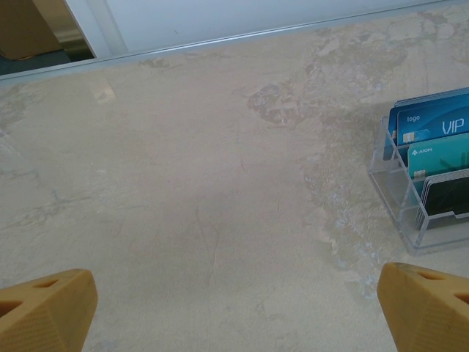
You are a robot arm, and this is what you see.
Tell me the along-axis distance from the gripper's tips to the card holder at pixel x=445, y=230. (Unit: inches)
6
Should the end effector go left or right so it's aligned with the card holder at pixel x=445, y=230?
right
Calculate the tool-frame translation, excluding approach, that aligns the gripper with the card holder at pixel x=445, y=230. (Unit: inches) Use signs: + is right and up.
(8, -4)
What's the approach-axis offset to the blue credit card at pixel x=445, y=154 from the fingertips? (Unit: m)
0.17
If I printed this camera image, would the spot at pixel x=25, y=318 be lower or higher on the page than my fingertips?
lower
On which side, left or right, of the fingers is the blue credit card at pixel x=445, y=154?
right
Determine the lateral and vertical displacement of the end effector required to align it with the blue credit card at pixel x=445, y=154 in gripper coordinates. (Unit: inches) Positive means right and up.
(8, -1)
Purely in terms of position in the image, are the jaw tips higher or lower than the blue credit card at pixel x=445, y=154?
lower
